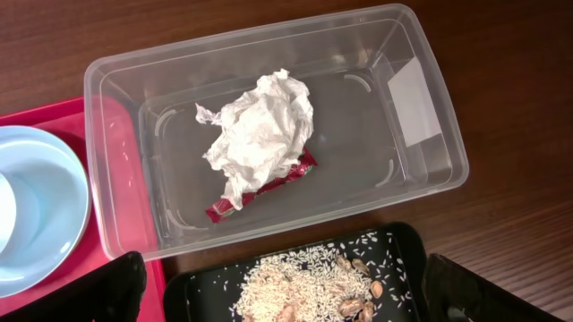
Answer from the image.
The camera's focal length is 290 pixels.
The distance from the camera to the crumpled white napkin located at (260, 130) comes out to 31 centimetres.
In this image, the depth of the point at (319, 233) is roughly 34 centimetres.
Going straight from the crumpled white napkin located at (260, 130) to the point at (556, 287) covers 39 centimetres.
